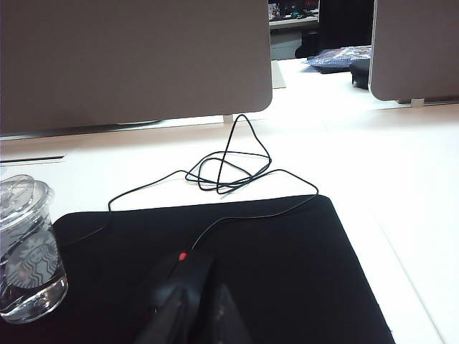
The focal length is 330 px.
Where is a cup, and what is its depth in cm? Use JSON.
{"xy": [34, 284], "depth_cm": 27.9}
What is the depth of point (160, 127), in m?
0.754
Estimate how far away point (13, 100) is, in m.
0.734
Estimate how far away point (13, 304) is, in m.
0.276
